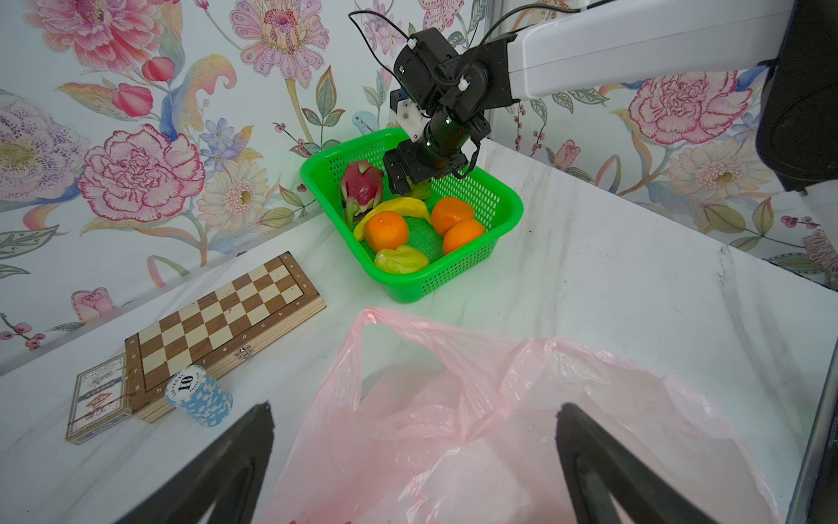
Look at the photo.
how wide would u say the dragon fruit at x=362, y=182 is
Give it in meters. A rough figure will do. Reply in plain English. The real-world width of the dragon fruit at x=362, y=182 is close to 0.07 m.
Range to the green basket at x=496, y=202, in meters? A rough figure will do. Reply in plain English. The camera sees the green basket at x=496, y=202 at a depth of 0.48 m.
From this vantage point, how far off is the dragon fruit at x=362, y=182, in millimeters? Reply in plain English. The distance from the camera to the dragon fruit at x=362, y=182 is 542 mm.
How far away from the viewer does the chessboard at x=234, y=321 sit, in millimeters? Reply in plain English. The chessboard at x=234, y=321 is at a depth of 415 mm.
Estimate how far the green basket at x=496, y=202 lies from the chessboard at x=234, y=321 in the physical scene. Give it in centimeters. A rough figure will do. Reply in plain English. A straight line from the chessboard at x=234, y=321 to the green basket at x=496, y=202 would be 43 cm long.
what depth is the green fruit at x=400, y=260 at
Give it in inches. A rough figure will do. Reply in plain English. Relative to the camera, the green fruit at x=400, y=260 sits at a depth of 16 in.
